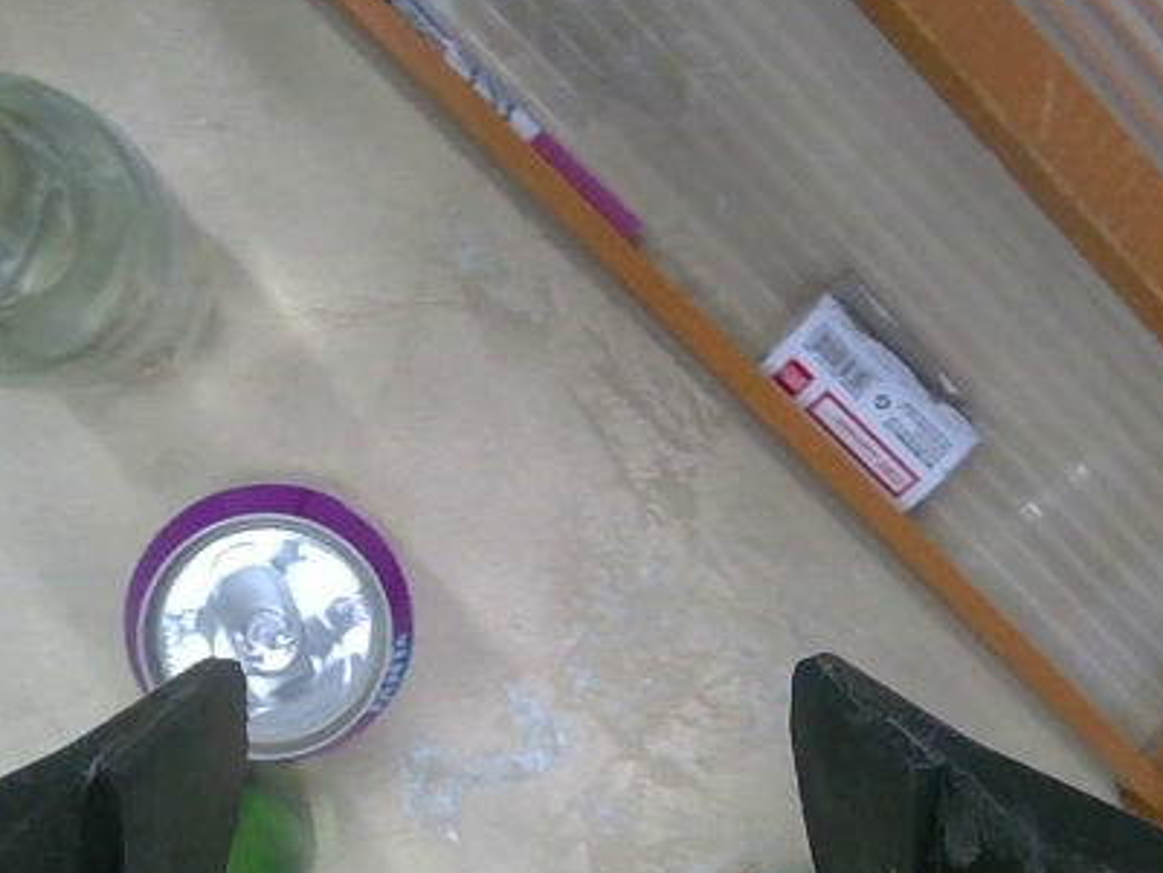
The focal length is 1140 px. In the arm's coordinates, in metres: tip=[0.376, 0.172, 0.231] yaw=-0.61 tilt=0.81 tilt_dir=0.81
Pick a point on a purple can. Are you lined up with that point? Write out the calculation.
Purple can: at (271, 622)
Going straight down, the gripper lands at: (422, 541)
Offset right in the picture ≈ -0.039 m
Offset up in the picture ≈ -0.008 m
Picture right, in the arm's axes = (cos(yaw), sin(yaw)) = (cos(-0.61), sin(-0.61)) = (0.820, -0.573)
Picture up, in the arm's axes = (-sin(yaw), cos(yaw)) = (0.573, 0.820)
Move = offset right × picture right + offset up × picture up = -0.039 × (0.820, -0.573) + (-0.008) × (0.573, 0.820) = (-0.037, 0.016) m
Goal = tip + move = (0.376, 0.172) + (-0.037, 0.016) = (0.339, 0.188) m
Distance to move = √((-0.037)² + 0.016²) = 0.040 m
Lined up (within 0.02 m)? 0.040 ≥ 0.02, so no
